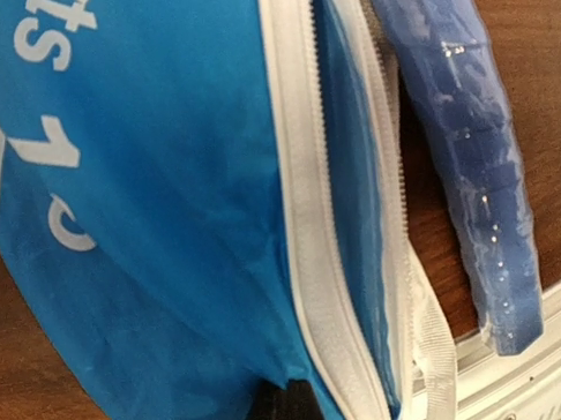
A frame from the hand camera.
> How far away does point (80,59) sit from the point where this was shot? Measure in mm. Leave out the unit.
71
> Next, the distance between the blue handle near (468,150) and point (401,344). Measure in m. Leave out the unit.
0.055
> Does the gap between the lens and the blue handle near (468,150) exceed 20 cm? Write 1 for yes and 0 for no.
0
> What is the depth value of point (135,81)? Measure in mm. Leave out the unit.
76
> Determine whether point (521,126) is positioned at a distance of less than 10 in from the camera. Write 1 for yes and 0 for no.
1
